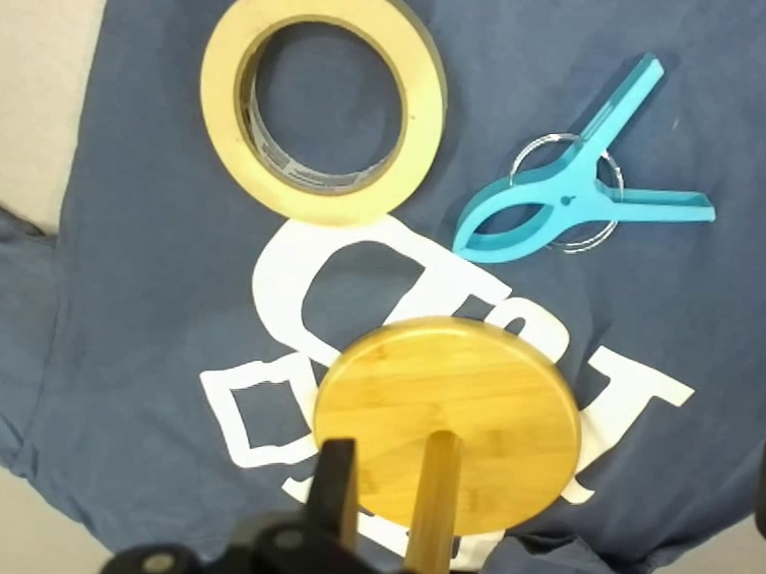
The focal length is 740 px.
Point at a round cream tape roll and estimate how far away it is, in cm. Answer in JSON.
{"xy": [324, 199], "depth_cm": 36.9}
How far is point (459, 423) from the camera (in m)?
0.440
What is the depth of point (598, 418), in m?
0.434
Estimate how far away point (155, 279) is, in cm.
43.1
